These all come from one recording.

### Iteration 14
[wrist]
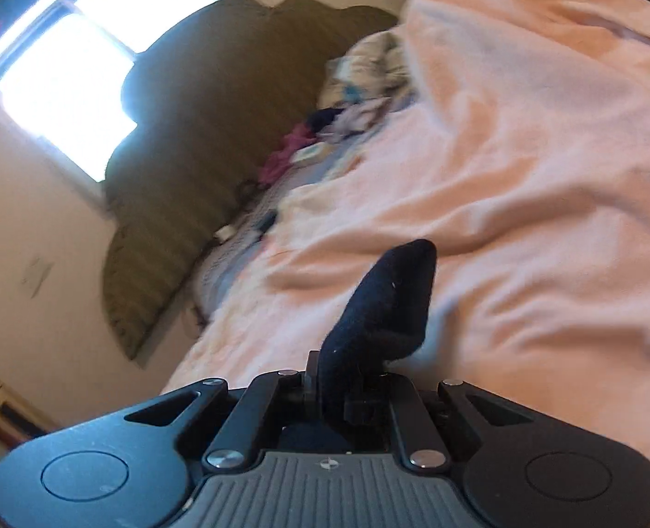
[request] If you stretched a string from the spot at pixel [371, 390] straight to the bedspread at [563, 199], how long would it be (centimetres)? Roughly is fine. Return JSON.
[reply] {"result_cm": 15}
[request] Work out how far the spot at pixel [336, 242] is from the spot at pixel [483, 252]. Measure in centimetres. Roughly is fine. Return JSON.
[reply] {"result_cm": 15}
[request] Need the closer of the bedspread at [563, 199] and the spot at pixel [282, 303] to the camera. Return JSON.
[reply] {"result": "bedspread at [563, 199]"}

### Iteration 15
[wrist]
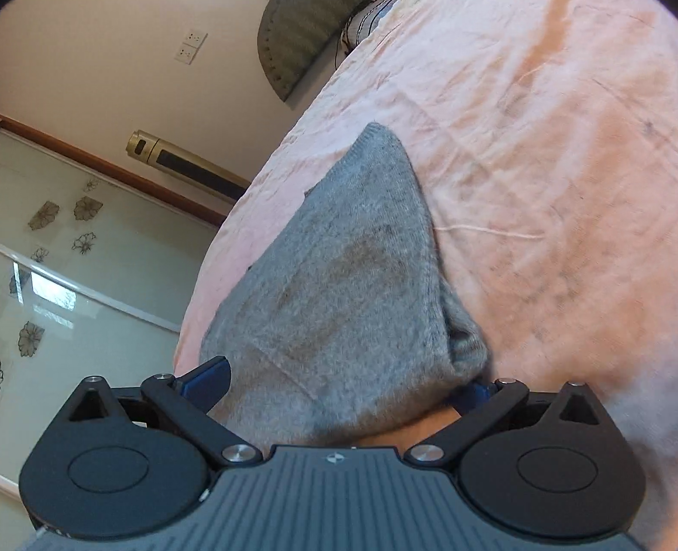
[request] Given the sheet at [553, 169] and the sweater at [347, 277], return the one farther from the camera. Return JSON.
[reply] {"result": "sweater"}
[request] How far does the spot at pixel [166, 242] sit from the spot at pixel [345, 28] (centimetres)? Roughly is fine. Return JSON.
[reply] {"result_cm": 125}
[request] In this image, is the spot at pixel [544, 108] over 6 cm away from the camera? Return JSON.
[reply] {"result": true}

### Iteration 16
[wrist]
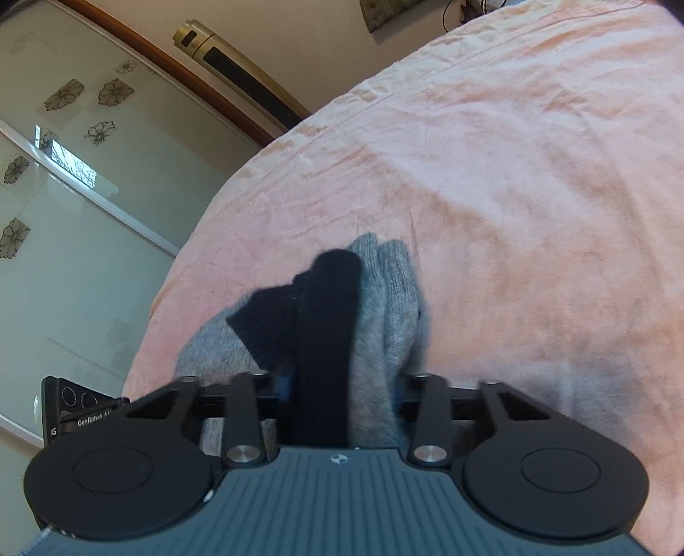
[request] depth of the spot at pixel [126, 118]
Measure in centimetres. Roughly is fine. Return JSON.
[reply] {"result_cm": 93}
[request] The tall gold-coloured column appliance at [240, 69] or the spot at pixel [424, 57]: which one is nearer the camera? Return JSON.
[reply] {"result": "spot at pixel [424, 57]"}

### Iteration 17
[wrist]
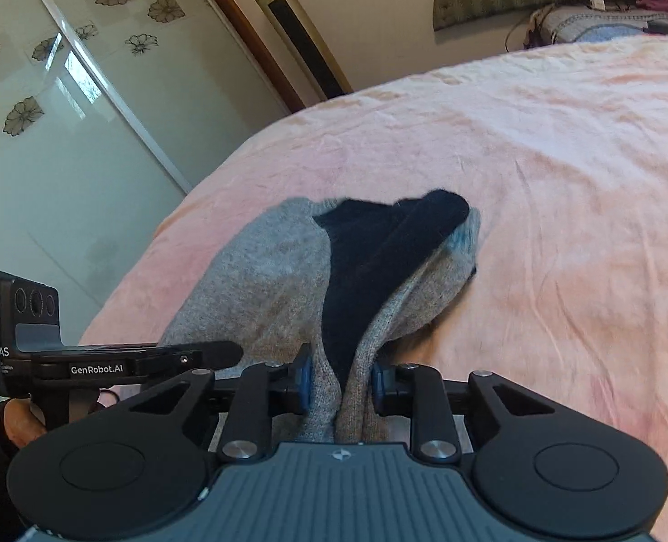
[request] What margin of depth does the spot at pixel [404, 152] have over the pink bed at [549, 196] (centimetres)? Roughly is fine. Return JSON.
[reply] {"result_cm": 15}
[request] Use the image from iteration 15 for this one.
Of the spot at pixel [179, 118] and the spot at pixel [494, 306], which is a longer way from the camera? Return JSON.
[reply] {"result": "spot at pixel [179, 118]"}
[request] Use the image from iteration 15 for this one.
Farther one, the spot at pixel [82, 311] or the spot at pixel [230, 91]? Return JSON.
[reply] {"result": "spot at pixel [230, 91]"}
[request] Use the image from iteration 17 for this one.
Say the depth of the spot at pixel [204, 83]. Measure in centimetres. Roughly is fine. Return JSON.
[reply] {"result_cm": 109}
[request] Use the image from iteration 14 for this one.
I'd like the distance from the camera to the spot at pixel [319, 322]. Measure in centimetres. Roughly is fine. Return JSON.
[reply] {"result_cm": 28}
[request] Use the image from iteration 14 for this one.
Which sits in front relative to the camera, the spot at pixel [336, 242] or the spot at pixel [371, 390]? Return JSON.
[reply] {"result": "spot at pixel [371, 390]"}
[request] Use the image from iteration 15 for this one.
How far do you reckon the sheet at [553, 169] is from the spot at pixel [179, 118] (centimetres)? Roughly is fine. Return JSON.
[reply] {"result_cm": 158}
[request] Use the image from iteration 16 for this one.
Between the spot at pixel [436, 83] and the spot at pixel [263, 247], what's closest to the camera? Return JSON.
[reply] {"result": "spot at pixel [436, 83]"}
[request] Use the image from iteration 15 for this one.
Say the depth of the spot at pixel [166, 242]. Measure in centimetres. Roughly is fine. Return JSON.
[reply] {"result_cm": 137}
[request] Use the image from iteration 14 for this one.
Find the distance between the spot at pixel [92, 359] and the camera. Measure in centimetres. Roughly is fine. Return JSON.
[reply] {"result_cm": 109}
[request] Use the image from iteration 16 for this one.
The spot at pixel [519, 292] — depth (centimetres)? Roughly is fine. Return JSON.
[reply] {"result_cm": 12}
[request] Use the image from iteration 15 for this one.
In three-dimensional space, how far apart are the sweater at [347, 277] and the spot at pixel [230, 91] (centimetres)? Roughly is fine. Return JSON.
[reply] {"result_cm": 139}
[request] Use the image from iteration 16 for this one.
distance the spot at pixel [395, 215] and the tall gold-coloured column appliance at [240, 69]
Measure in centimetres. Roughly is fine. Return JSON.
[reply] {"result_cm": 110}
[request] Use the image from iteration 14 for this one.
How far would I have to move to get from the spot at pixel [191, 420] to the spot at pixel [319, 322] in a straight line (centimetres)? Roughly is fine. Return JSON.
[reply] {"result_cm": 22}
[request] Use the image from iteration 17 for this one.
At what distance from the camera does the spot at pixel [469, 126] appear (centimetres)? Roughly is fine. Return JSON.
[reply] {"result_cm": 32}
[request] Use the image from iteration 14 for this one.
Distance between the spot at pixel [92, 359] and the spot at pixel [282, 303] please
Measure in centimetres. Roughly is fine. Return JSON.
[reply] {"result_cm": 117}
